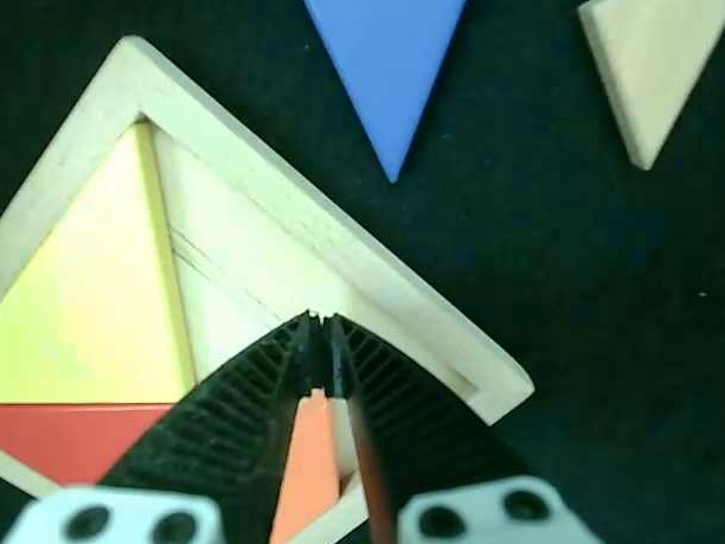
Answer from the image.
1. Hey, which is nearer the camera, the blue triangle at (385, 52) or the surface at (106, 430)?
The blue triangle at (385, 52).
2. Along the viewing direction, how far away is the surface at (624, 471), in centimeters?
15.5 cm.
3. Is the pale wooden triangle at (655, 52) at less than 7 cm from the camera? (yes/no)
No.
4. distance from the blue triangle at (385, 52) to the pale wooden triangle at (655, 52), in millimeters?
50 mm.
